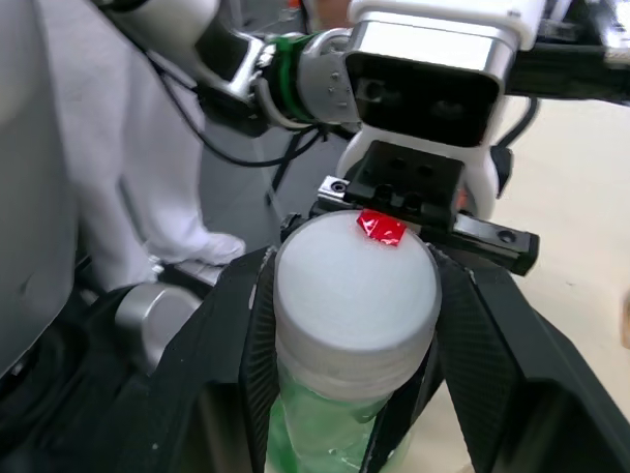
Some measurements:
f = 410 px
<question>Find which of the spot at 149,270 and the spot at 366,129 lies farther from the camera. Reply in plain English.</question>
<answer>In this photo, of the spot at 149,270 and the spot at 366,129, the more distant one is the spot at 149,270.</answer>
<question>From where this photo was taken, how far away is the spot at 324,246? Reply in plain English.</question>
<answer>Relative to the camera, the spot at 324,246 sits at a depth of 9.5 cm.</answer>
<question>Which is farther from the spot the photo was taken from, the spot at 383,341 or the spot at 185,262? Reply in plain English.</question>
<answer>In this photo, of the spot at 383,341 and the spot at 185,262, the more distant one is the spot at 185,262.</answer>
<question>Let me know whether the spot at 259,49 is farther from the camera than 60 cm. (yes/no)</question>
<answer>No.</answer>
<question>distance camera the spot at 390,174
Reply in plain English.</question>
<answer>The distance from the camera to the spot at 390,174 is 13.3 cm.</answer>
